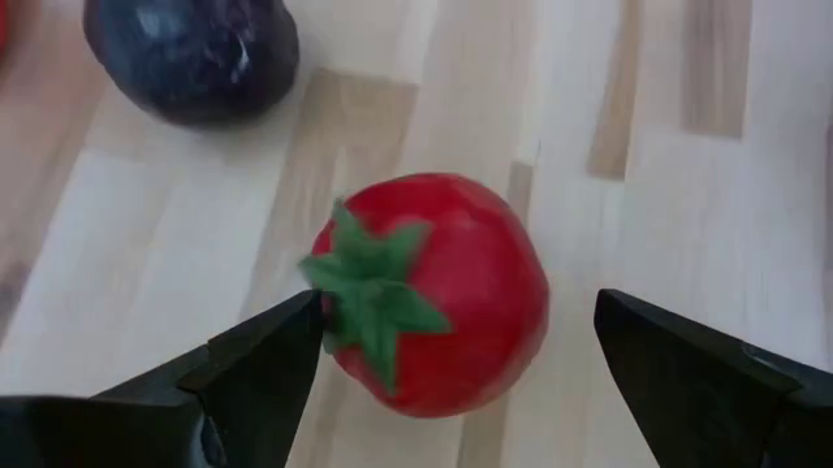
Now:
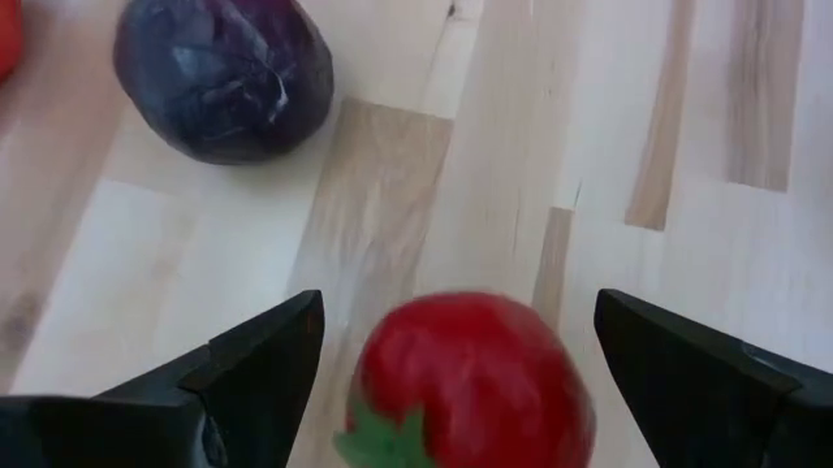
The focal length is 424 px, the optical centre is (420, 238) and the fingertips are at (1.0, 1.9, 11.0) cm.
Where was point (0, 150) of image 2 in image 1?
out of view
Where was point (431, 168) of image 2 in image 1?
[395, 133]
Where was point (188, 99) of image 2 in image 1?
[152, 58]
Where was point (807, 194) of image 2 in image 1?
[765, 139]
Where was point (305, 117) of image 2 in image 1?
[268, 78]
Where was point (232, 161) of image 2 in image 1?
[200, 123]
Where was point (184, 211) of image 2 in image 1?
[159, 181]
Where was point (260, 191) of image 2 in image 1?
[230, 160]
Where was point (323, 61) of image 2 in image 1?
[286, 26]
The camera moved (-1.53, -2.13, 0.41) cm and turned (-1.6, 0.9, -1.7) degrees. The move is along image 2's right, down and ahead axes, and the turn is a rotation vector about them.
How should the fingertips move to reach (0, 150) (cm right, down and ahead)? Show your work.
In image 1: out of view, so can't triangulate
Depth ~ 17.0 cm
Right of the camera ~ -17.1 cm
Down from the camera ~ -3.6 cm
Offset = (right, down, depth) - fingertips = (-17.1, -3.6, 17.0) - (1.0, 1.9, 11.0) = (-18.1, -5.5, 6.0) cm
Would the fingertips close on that exact spot? no
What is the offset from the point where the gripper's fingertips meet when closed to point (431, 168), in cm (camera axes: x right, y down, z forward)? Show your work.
In image 1: (395, 133)
Lens distortion: small
With the camera's turn undone = (395, 133) rotated by (1.6, -0.9, 1.7) degrees = (391, 119)
Parallax in y = 119 - 168 = -49 px
Pixels from centre = 119 - 238 = -119 px
Depth = (focal length * move down - pixels from centre * move ahead) / parallax = (424 * (-2.13) - (-119) * 0.41) / (-49) = (-903.12 - (-48.79)) / (-49) = -854.33 / (-49) = 17.4 cm
Right of the camera = (x - centre x) * depth / focal length = (431 - 420) * 17.4 / 424 = 0.5 cm
Down from the camera = (y - centre y) * depth / focal length = (168 - 238) * 17.4 / 424 = -2.9 cm
Offset = (right, down, depth) - fingertips = (0.5, -2.9, 17.4) - (1.0, 1.9, 11.0) = (-0.5, -4.8, 6.4) cm
Would the fingertips close on that exact spot? no
